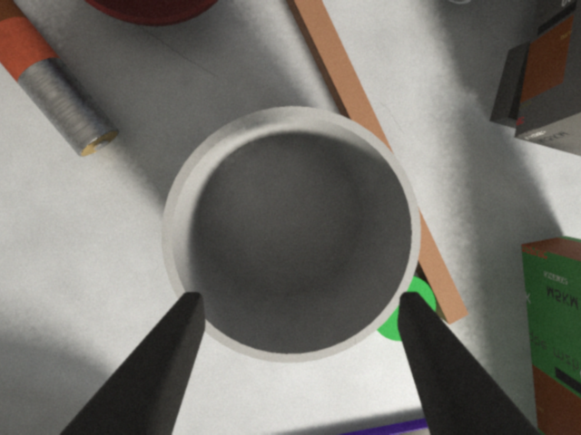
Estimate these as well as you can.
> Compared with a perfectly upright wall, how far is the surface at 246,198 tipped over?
90°
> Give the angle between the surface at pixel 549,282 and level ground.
90°
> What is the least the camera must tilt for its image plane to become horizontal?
8°
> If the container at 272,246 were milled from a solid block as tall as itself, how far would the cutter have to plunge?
7 cm
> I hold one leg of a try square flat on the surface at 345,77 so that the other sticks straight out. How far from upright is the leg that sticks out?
0°
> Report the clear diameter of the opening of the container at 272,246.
9 cm
